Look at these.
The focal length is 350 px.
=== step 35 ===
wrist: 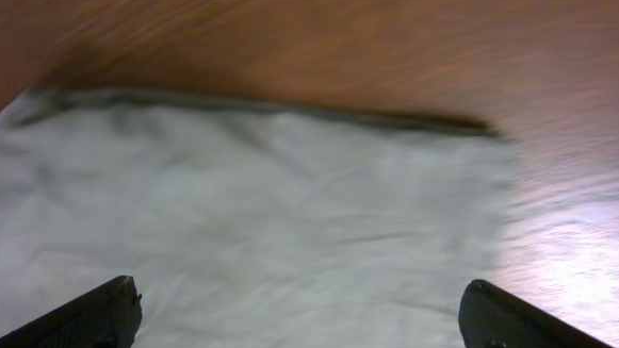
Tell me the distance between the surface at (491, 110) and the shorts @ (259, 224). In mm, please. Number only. 147
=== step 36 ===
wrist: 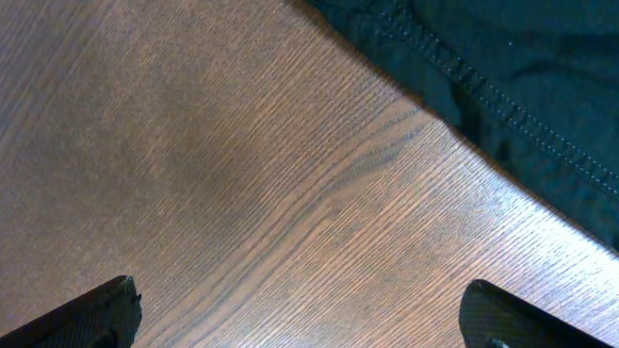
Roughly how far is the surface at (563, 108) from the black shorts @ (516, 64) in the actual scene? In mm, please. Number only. 33
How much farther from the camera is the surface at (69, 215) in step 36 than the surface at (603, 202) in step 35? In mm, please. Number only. 32
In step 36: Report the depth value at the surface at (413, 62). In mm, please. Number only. 179
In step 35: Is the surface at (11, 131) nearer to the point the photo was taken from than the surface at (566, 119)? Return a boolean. False
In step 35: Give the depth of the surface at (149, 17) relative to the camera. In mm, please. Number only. 193
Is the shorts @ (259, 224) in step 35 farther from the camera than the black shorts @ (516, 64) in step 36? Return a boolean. True
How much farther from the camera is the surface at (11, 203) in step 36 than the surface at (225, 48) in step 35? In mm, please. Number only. 30
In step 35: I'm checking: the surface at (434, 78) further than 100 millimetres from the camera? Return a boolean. True
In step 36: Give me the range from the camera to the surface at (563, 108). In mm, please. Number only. 176
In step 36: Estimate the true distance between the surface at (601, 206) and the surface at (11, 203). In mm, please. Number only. 354
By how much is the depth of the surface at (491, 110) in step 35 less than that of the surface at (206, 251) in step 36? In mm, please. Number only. 31
